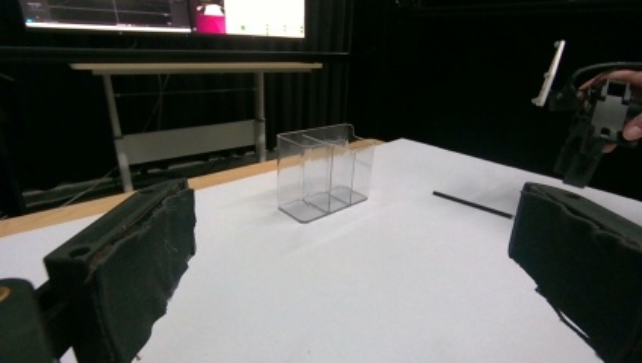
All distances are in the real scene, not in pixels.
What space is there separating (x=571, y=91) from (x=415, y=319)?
0.340 metres

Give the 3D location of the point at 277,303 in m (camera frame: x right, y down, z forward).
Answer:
(-0.037, 0.105, 0.284)

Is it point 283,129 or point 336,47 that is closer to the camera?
point 336,47

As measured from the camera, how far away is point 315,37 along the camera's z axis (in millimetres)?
2292

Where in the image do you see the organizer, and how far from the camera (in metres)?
[324, 173], 0.408 metres

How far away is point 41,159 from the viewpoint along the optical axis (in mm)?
1820

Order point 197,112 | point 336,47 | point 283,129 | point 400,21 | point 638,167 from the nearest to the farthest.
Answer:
point 638,167 < point 400,21 < point 197,112 < point 336,47 < point 283,129

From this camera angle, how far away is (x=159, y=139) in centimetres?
168.9

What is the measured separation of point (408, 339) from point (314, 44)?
2325mm

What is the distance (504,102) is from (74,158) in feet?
7.274

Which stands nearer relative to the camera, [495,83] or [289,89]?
[495,83]

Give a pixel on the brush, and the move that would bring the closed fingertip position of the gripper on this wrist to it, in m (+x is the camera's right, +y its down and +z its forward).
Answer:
(471, 204), offset (0.213, 0.026, 0.372)

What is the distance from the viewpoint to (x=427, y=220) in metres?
0.440

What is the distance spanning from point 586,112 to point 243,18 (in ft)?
5.738

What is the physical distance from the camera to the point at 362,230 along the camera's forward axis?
40.4cm

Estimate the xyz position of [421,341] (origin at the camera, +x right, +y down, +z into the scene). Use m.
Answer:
(0.078, 0.124, 0.254)

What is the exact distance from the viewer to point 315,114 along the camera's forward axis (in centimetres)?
281.1

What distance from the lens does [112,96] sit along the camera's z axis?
4.742ft

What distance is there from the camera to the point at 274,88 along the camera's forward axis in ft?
8.135
